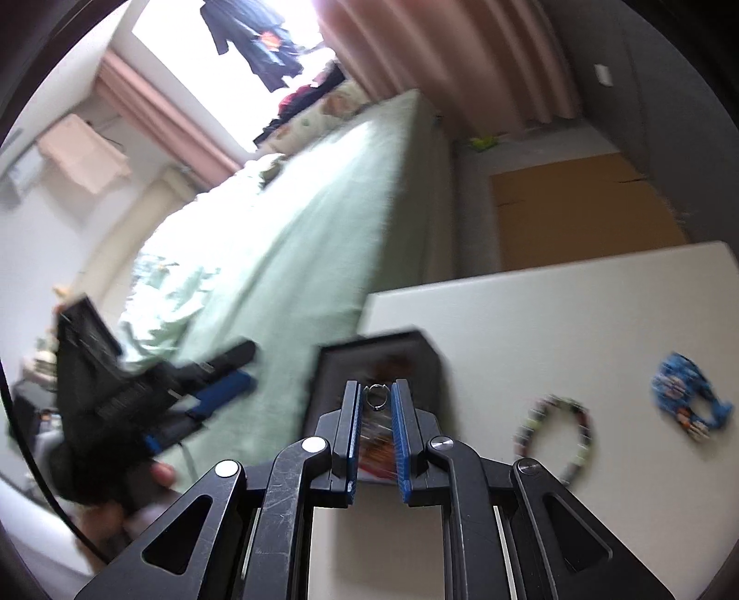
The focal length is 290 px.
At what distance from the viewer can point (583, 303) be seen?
0.191 metres

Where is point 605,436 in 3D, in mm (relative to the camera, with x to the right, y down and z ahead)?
(157, 79, 133)

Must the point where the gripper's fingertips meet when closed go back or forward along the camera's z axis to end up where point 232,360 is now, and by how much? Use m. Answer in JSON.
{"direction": "forward", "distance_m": 0.032}

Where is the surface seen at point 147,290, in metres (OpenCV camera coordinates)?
(-0.821, -0.105, 0.797)

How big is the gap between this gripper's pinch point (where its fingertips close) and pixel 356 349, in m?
0.121

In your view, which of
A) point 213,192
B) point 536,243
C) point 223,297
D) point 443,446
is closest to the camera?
point 443,446

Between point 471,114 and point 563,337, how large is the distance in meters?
1.428

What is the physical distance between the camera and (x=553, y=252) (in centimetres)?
71.5

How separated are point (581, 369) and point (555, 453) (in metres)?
0.065

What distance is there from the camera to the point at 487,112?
1.059m

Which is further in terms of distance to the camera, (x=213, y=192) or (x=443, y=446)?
(x=213, y=192)

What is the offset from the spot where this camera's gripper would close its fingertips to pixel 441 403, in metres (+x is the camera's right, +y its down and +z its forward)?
(0.055, 0.032, 0.094)

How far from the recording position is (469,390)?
21.5cm

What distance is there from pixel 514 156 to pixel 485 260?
0.683 meters

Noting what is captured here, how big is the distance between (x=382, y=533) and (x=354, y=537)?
2.8cm

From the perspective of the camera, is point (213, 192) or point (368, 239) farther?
point (213, 192)

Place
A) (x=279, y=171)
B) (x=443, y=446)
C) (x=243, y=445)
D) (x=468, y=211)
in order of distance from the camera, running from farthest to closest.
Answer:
(x=279, y=171), (x=468, y=211), (x=243, y=445), (x=443, y=446)

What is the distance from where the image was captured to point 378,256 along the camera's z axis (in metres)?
0.422

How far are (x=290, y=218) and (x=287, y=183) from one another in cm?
46.5

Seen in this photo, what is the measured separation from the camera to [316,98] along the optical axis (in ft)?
4.240

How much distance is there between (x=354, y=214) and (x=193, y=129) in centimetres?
191.4

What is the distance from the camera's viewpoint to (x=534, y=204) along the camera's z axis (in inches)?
33.46

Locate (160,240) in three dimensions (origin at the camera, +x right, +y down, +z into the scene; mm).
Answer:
(-958, -355, 986)

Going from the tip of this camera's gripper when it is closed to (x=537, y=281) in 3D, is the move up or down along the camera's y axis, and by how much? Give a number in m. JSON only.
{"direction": "up", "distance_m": 0.071}

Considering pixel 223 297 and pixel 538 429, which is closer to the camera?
pixel 538 429

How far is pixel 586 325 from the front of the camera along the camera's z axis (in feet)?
0.594

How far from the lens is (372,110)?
3.718ft
